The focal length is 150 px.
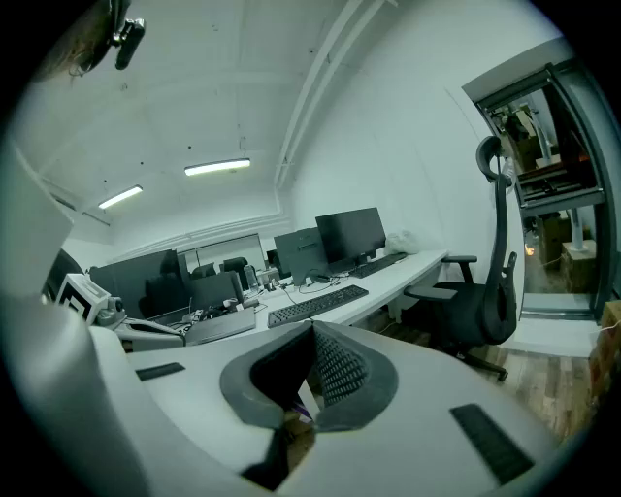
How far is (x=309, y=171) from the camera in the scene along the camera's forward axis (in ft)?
8.892

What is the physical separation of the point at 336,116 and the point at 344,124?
27.1cm

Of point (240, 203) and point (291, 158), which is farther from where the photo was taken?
point (240, 203)

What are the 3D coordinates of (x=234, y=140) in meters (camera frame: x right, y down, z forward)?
(-1.562, -2.167, 2.349)

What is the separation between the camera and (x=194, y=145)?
204.7 cm

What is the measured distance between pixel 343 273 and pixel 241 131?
3120 mm

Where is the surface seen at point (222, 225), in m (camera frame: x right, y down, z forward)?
(-2.153, -0.542, 3.191)

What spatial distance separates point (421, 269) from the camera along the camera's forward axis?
0.689 m

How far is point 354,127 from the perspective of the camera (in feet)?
4.678

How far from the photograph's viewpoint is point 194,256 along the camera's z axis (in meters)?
3.234

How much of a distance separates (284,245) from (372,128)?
1.504 metres

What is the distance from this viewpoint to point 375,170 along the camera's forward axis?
4.505 feet

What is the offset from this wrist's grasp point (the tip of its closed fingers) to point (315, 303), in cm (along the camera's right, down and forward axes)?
(2.3, 19.1, 51.8)

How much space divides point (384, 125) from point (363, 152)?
394 millimetres

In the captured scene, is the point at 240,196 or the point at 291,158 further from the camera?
the point at 240,196

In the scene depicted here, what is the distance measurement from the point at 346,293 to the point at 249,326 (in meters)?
0.446

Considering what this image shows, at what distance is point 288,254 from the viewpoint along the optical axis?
1.260 m

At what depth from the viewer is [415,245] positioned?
1.061 meters

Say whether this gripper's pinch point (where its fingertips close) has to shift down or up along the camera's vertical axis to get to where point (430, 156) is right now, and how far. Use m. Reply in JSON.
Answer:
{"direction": "up", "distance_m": 0.762}

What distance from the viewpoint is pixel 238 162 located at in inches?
90.75

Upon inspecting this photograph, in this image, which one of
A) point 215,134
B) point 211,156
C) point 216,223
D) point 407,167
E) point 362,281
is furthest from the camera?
point 216,223

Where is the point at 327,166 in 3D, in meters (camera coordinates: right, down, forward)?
(0.241, -1.296, 2.142)

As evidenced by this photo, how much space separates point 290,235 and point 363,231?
0.620 m

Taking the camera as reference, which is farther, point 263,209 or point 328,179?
point 263,209

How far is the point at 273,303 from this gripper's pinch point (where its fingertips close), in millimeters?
819

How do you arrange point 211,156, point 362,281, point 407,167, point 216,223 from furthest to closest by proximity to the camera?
point 216,223
point 211,156
point 407,167
point 362,281

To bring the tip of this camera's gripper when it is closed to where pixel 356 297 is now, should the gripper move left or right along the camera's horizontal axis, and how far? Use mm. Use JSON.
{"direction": "right", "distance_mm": 196}
